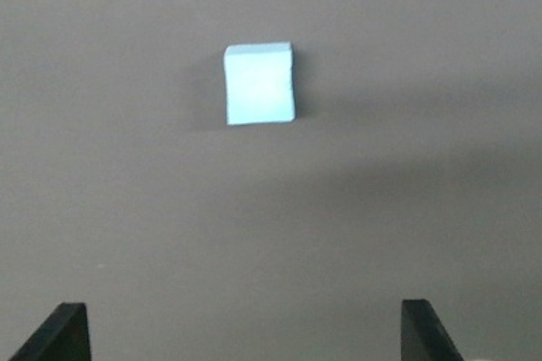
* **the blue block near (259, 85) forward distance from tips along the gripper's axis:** 12 inches
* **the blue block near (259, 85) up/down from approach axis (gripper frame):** 3 inches up
